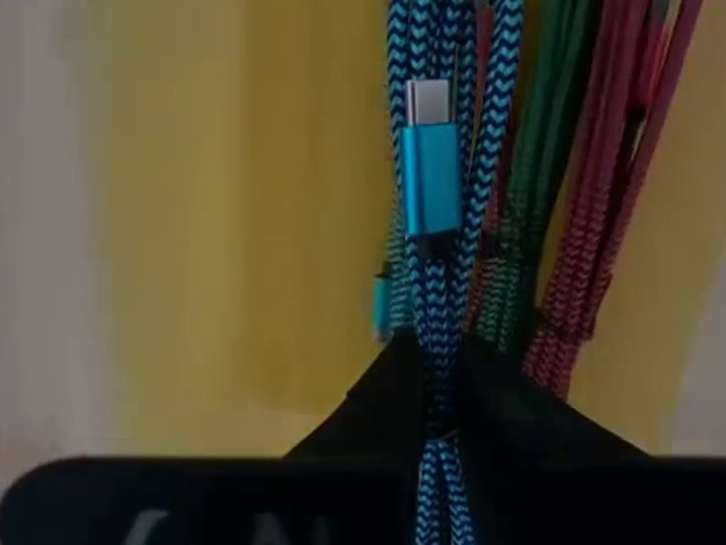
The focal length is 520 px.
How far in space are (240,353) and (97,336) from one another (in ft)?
0.17

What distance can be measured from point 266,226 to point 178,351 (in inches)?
2.29

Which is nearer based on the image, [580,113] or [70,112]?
[580,113]

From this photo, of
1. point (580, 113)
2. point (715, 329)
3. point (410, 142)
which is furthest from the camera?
point (715, 329)

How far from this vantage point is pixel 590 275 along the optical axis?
0.461ft

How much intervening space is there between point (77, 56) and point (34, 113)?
0.02 meters

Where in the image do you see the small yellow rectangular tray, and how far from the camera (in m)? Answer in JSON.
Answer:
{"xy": [224, 221], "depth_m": 0.174}

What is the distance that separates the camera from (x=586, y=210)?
0.442ft

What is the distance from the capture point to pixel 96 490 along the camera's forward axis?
35mm

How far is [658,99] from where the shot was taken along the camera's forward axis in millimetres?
133

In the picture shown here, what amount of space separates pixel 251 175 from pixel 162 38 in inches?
1.86

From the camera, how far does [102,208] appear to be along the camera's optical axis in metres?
0.17

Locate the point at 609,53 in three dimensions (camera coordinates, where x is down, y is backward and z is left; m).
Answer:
(-0.056, -0.127, -0.063)

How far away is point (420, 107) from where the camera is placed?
0.307 feet

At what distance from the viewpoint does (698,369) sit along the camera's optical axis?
181 mm

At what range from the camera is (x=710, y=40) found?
0.484 feet

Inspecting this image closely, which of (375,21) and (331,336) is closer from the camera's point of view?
(375,21)

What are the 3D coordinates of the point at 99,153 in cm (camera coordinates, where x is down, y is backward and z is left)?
(-3.8, -17.0, 8.4)
